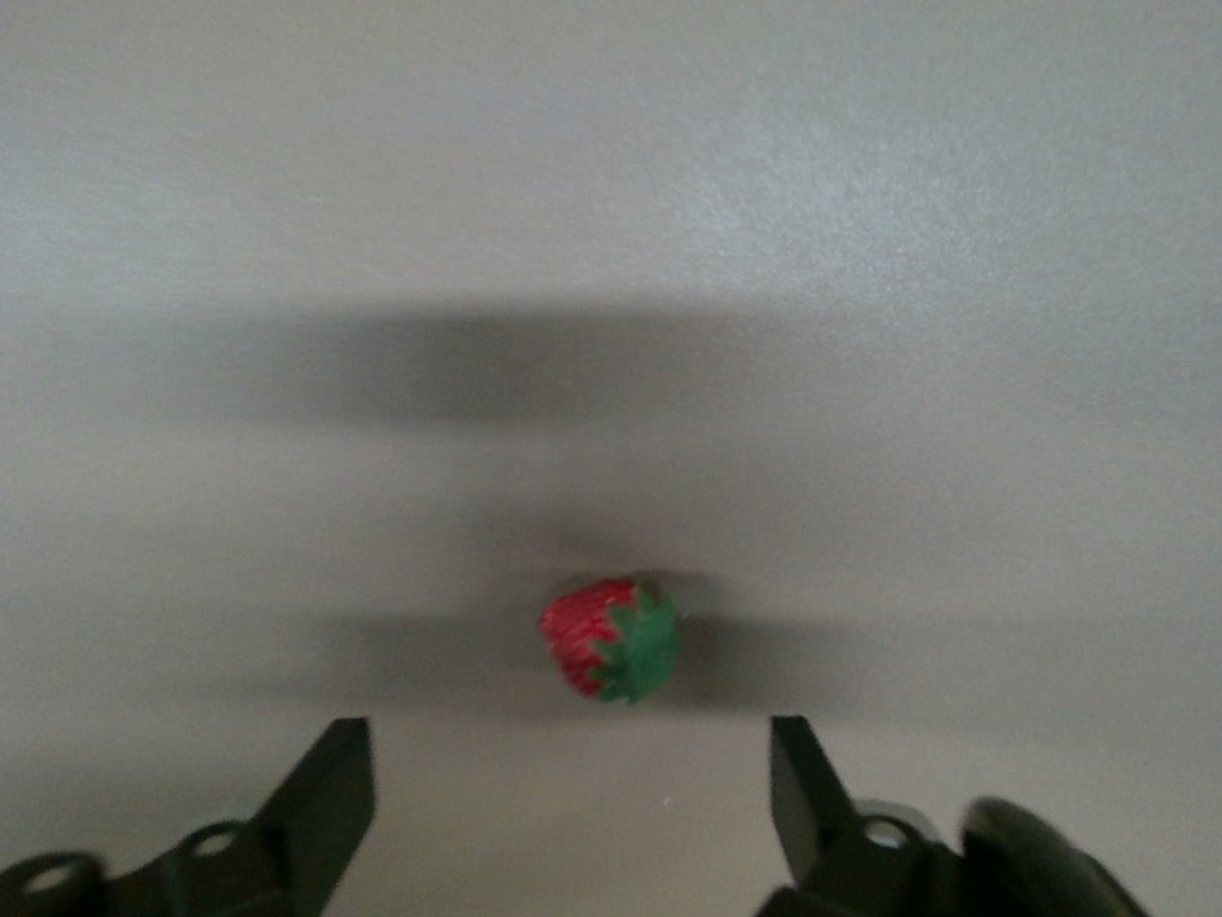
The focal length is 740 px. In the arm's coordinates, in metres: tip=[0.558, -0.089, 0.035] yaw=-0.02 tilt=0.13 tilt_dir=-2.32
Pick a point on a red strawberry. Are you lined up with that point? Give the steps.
Red strawberry: at (613, 640)
Going straight down, the gripper lands at: (582, 671)
Gap right in the image ≈ 0.009 m
Gap up in the image ≈ 0.008 m
Image right, in the arm's axes = (cos(yaw), sin(yaw)) = (cos(-0.02), sin(-0.02)) = (1.000, -0.020)
Image up, in the arm's axes = (-sin(yaw), cos(yaw)) = (0.020, 1.000)
Move = gap right * image right + gap up * image up = 0.009 * (1.000, -0.020) + 0.008 * (0.020, 1.000) = (0.009, 0.008) m
Goal = tip + move = (0.558, -0.089) + (0.009, 0.008) = (0.567, -0.081) m
Length of the move = sqrt(0.009^2 + 0.008^2) = 0.012 m
Lined up (within 0.02 m)? 0.012 < 0.02, so yes
